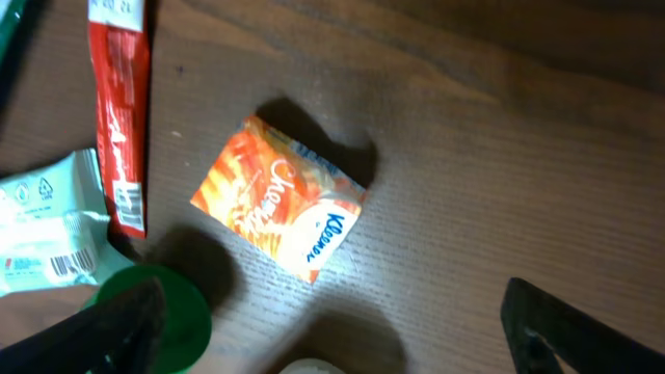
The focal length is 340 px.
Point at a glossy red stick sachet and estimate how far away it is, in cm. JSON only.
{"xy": [116, 32], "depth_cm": 16.5}
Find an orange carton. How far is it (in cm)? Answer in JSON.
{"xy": [275, 192], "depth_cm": 15.3}
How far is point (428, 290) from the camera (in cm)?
18.6
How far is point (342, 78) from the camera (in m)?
0.17
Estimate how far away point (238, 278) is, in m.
0.21
